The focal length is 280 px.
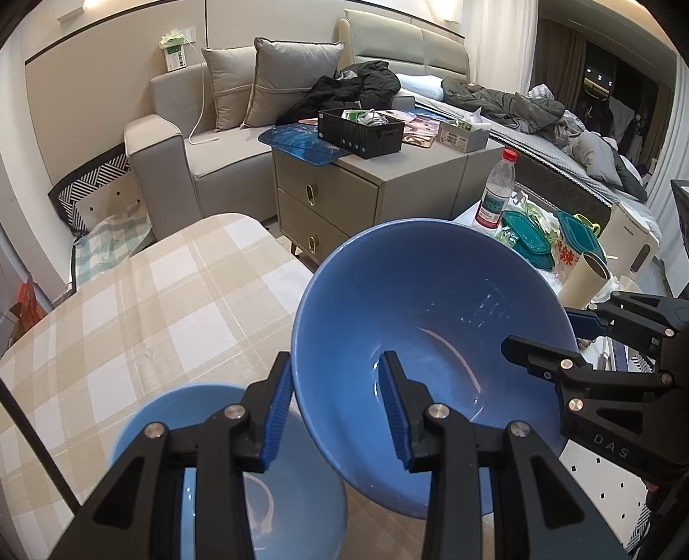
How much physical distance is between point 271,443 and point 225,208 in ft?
3.39

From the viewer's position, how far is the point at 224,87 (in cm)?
98.9

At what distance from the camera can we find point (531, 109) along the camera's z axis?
122.4cm

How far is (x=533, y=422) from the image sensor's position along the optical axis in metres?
0.13

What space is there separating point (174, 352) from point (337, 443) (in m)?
0.27

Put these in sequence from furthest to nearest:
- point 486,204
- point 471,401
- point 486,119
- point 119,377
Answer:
point 486,119, point 486,204, point 119,377, point 471,401

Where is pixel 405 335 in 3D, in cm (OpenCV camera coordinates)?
(4.4, 4.0, 19.2)

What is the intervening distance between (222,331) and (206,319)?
33 mm

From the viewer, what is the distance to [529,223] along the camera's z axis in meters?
0.68

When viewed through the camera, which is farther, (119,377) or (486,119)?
(486,119)

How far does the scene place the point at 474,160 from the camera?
709 millimetres

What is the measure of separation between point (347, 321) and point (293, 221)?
742 millimetres

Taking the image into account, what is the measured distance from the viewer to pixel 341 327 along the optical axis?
0.16m

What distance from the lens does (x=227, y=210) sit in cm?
96.4

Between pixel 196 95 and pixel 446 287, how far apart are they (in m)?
1.51

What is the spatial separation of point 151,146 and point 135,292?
0.56m

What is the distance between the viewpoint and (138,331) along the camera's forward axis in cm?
29.4

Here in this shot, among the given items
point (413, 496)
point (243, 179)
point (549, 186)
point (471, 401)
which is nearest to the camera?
point (413, 496)

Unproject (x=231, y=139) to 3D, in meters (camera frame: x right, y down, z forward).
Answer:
(-0.485, -0.610, 1.014)

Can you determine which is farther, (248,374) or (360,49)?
(360,49)

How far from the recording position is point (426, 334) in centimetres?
19.5

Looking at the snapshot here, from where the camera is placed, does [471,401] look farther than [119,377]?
No

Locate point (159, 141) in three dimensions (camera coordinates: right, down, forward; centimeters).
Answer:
(-55.6, -42.7, 62.3)
